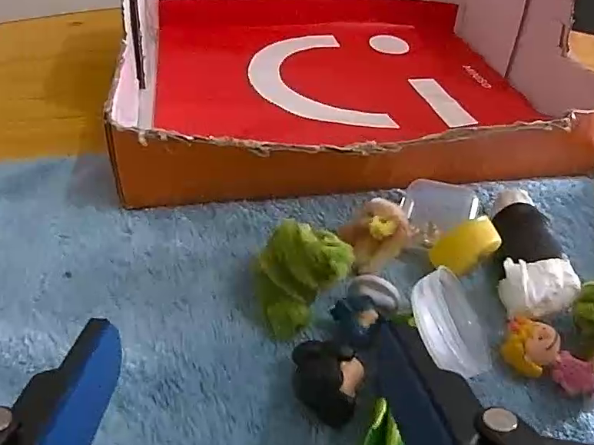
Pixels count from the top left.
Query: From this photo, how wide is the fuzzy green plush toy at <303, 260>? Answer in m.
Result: 0.024m
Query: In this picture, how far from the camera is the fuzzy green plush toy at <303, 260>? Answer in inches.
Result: I'd estimate 6.0in.
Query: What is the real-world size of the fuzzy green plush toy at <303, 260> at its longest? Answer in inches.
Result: 1.4in or so.
